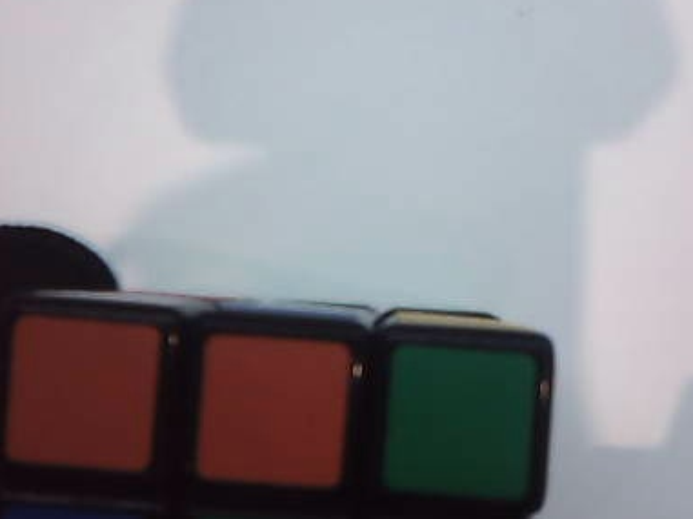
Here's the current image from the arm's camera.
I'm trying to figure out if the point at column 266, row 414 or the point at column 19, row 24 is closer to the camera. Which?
The point at column 266, row 414.
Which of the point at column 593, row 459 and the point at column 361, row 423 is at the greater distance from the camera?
The point at column 593, row 459.
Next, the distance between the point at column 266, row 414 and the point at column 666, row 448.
8.5 cm.
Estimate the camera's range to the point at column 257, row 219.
14.4 cm.
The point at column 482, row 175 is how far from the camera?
14.2 cm.
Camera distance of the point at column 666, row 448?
13.9 cm.
